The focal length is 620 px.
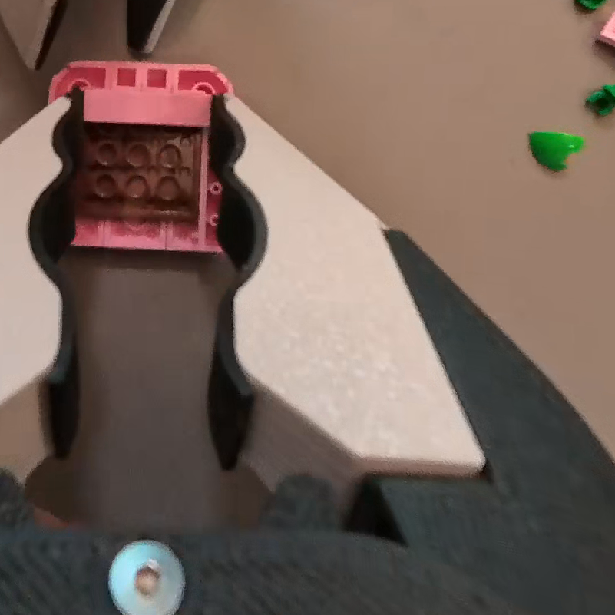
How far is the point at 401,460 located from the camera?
0.238 ft

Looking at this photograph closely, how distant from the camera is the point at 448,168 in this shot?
0.17 meters

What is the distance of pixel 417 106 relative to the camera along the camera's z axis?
17.1 centimetres

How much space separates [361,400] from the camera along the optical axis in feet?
0.25

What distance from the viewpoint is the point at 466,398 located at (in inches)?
3.14

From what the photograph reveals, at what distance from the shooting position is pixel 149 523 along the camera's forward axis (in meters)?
0.17

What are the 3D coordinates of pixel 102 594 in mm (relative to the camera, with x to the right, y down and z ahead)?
(-17, 22, 54)

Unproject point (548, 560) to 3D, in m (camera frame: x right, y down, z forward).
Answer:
(0.019, 0.021, 0.069)

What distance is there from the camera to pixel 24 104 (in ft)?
0.49

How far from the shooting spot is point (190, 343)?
6.55 inches

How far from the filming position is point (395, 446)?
0.241ft
